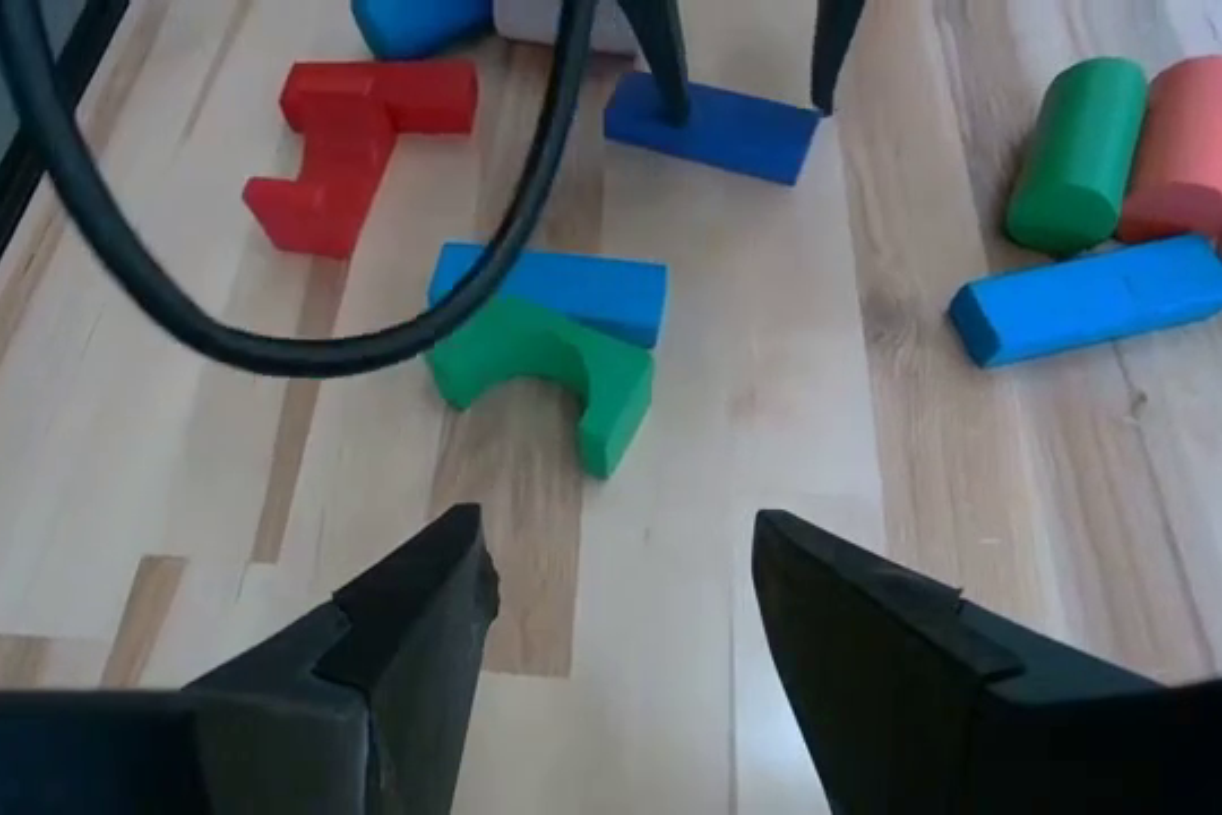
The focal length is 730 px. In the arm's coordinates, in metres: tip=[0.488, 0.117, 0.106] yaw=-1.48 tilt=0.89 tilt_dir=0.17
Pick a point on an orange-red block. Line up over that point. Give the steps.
Orange-red block: pixel (1180, 202)
Going straight down, the gripper lands at: (636, 667)
Error right in the image ≈ 0.172 m
Error up in the image ≈ 0.128 m
Image right, in the arm's axes = (cos(yaw), sin(yaw)) = (cos(-1.48), sin(-1.48)) = (0.091, -0.996)
Image up, in the arm's axes = (-sin(yaw), cos(yaw)) = (0.996, 0.091)
Move = error right × image right + error up × image up = 0.172 × (0.091, -0.996) + 0.128 × (0.996, 0.091) = (0.143, -0.160) m
Target = tip + move = (0.488, 0.117) + (0.143, -0.160) = (0.631, -0.043) m
Length of the move = √(0.143² + (-0.160)²) = 0.215 m
Already lined up (within 0.02 m)? 0.215 ≥ 0.02, so no
